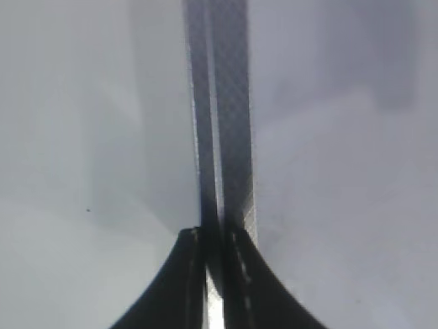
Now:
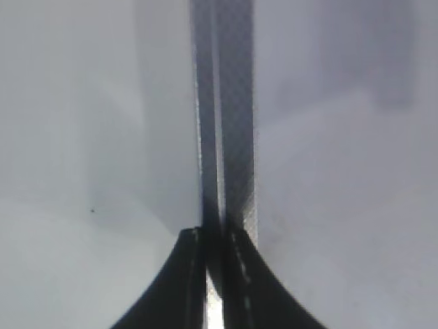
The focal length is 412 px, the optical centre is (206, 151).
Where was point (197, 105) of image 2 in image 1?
[194, 104]
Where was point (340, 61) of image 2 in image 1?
[338, 58]
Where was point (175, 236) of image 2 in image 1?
[174, 236]
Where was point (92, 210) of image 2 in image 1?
[89, 210]
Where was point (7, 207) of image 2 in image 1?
[7, 206]
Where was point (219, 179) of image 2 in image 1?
[218, 178]
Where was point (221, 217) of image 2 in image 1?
[220, 217]
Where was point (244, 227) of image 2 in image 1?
[244, 226]
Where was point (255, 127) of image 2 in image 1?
[253, 126]
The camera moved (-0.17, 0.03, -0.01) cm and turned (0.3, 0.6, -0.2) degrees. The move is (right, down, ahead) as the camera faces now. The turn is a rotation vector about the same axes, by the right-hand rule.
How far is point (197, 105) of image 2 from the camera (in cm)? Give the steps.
In image 1: (194, 104)
Lens distortion: small
With the camera's turn undone = (194, 104) rotated by (-0.3, -0.6, 0.2) degrees = (190, 106)
Shift in x = 190 − 197 = -7 px, too small to triangulate
Estimated depth ≈ 11.5 cm
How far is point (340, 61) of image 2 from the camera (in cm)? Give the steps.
In image 1: (338, 58)
Lens distortion: small
With the camera's turn undone = (338, 58) rotated by (-0.3, -0.6, 0.2) degrees = (333, 61)
Shift in x = 333 − 340 = -7 px, too small to triangulate
Estimated depth ≈ 10.9 cm
